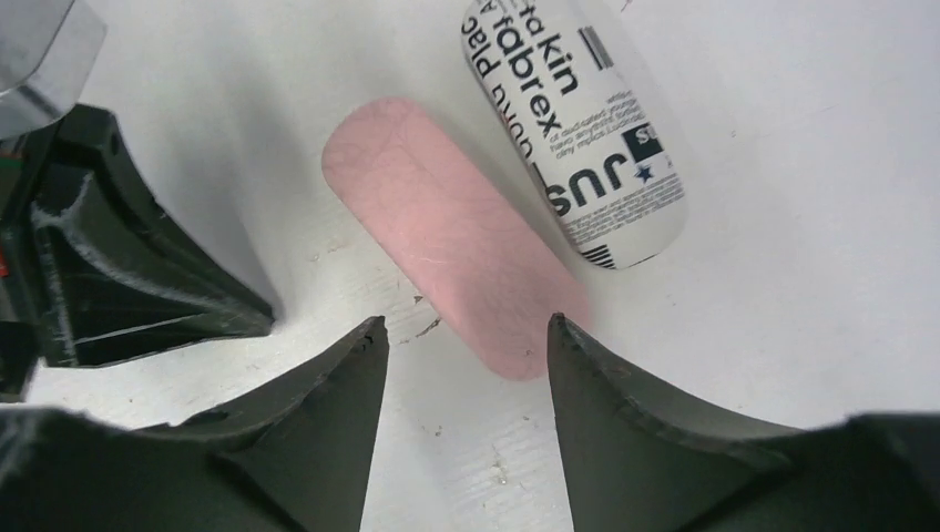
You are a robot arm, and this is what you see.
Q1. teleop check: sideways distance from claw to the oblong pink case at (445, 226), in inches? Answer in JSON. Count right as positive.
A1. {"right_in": -0.3}

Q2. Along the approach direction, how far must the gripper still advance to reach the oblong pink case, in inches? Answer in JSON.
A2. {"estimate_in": 3.3}

